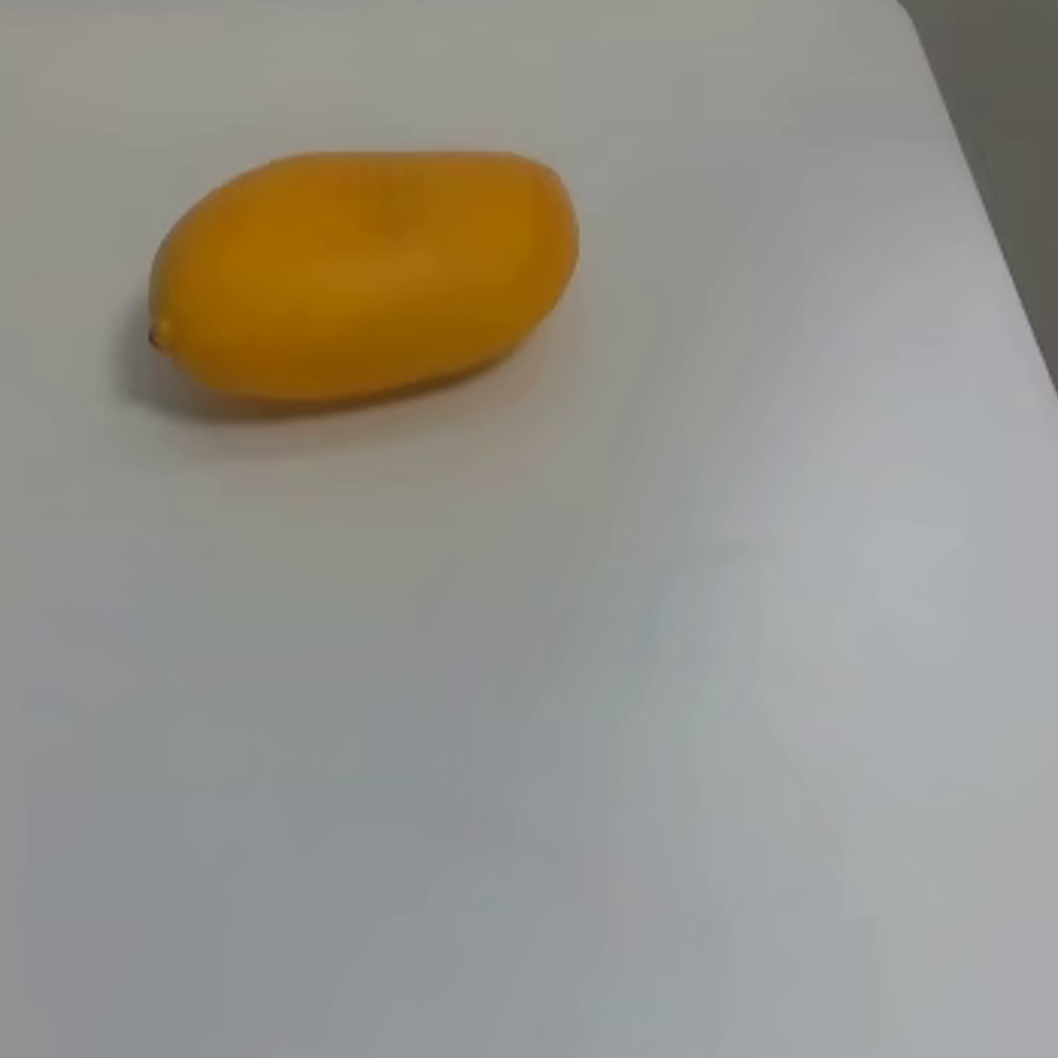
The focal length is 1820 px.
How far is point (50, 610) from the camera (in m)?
0.45
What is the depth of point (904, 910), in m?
0.40
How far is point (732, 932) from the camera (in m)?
0.40
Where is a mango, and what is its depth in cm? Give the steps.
Location: (362, 277)
Endpoints: (150, 280), (568, 280)
Apparent size = 568 - 150 = 418 px
Real size ≈ 11.1 cm
Distance = focal length · real size / apparent size = 1820 · 11.1 / 418 = 48.3 cm
